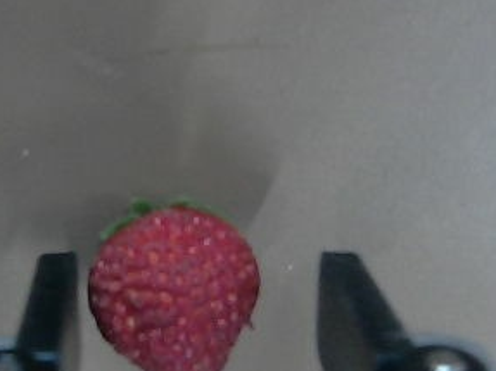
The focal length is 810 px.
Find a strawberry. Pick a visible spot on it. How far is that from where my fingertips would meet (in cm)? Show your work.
Where the fingertips would meet: pixel (199, 300), depth ≈ 15.9 cm
Strawberry: pixel (175, 271), depth ≈ 13.9 cm
Ahead = object depth - fingertip depth = 13.9 - 15.9 = -2.0 cm
Right of the fingertips ≈ -0.6 cm
Down from the fingertips ≈ -1.0 cm
Straight-line distance = √(ahead² + right² + down²) = √((-2.0)² + (-0.6)² + (-1.0)²) = 2.3 cm
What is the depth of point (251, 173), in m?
0.15
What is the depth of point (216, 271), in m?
0.14
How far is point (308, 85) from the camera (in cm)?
14.5
